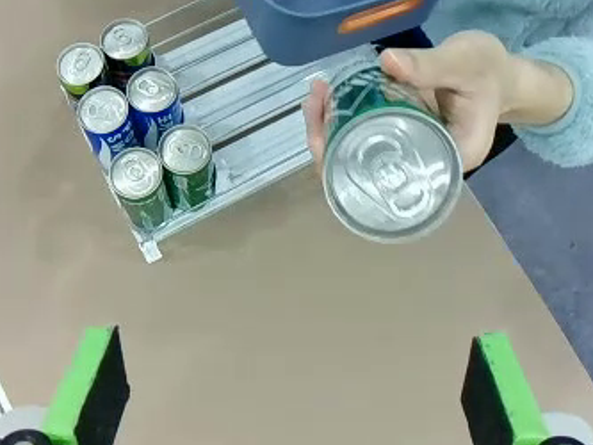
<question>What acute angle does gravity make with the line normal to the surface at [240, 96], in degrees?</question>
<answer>1°.</answer>
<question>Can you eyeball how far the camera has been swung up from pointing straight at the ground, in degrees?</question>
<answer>16°.</answer>
